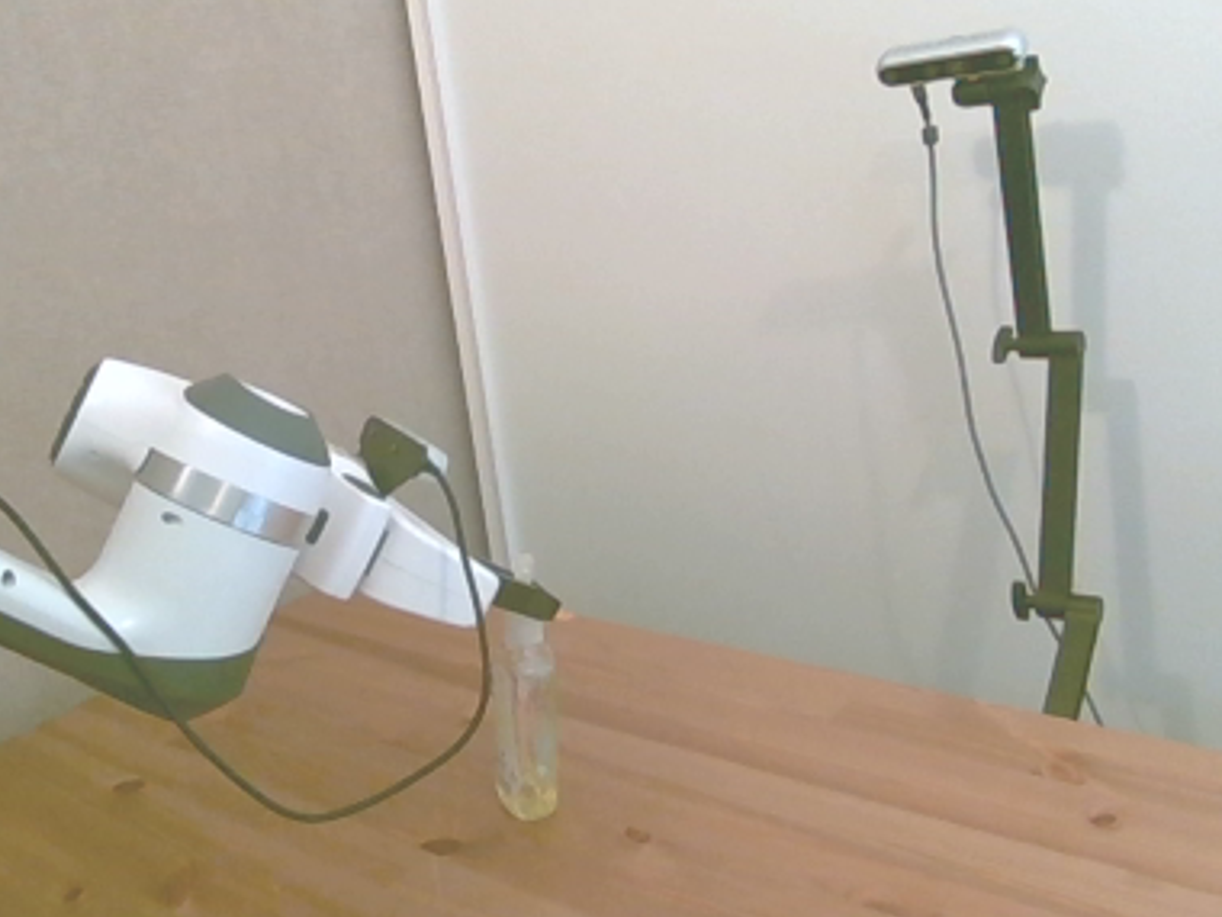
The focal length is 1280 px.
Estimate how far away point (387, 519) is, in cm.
74.7
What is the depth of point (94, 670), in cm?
63.1
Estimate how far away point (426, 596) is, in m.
0.753
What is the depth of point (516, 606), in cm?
87.5
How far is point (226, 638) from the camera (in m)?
0.664
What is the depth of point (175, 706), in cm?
65.6
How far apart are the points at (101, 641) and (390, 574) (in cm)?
17.5
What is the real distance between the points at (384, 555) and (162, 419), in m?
0.153
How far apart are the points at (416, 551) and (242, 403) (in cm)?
14.3
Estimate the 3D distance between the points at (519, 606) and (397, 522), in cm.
15.6
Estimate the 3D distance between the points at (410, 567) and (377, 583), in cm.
2.1
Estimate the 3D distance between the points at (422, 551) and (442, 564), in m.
0.014
